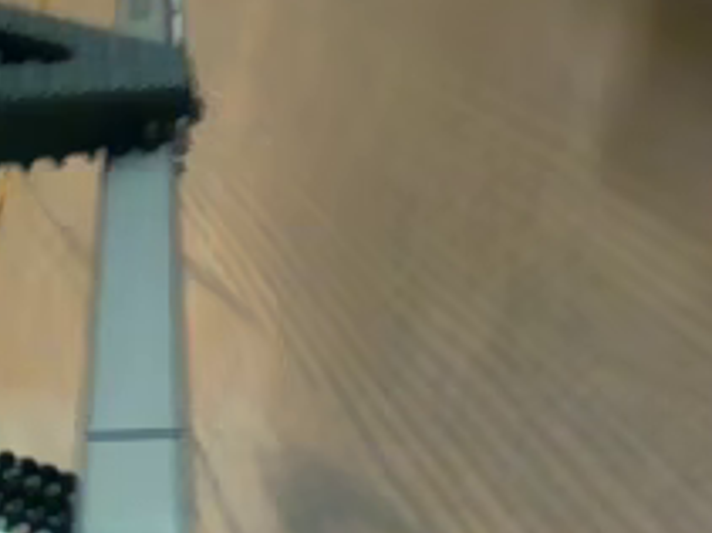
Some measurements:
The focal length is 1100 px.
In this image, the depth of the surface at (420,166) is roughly 13.0 in.
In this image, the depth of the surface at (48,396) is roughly 24.0 in.
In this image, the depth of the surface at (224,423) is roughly 16.3 in.
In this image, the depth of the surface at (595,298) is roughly 10.3 in.
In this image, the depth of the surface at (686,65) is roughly 9.9 in.
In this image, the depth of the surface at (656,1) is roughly 10.3 in.
